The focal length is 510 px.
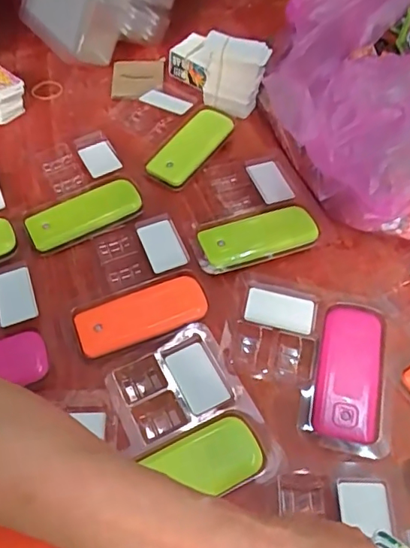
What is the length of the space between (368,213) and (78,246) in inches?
9.89

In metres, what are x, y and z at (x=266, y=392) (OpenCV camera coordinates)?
(0.046, 0.089, 0.379)

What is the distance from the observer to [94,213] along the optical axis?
1.533 ft

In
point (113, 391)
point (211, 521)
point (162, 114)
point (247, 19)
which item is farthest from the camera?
point (247, 19)

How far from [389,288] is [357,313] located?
0.050m

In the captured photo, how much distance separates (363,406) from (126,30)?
0.484 meters

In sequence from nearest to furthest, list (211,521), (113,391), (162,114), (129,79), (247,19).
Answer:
(211,521)
(113,391)
(162,114)
(129,79)
(247,19)

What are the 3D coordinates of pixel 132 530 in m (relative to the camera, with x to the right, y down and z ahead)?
(-0.035, 0.124, 0.238)

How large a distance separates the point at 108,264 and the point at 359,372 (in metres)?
0.221

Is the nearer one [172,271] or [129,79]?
[172,271]

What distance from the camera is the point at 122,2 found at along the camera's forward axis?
1.868 feet

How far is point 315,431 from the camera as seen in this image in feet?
1.168

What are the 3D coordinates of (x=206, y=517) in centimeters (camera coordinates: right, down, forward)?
(0.1, 11.6, 23.5)

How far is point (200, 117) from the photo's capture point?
1.788 feet

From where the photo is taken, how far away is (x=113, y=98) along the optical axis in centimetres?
58.5

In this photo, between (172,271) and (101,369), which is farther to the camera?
(172,271)

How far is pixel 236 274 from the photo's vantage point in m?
0.433

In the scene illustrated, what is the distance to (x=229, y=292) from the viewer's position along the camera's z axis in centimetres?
41.8

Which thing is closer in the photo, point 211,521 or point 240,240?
point 211,521

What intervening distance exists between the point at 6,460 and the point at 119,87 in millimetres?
480

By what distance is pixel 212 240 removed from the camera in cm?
45.0

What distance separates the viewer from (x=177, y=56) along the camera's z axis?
0.593 metres

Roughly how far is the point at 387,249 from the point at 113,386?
0.274 meters
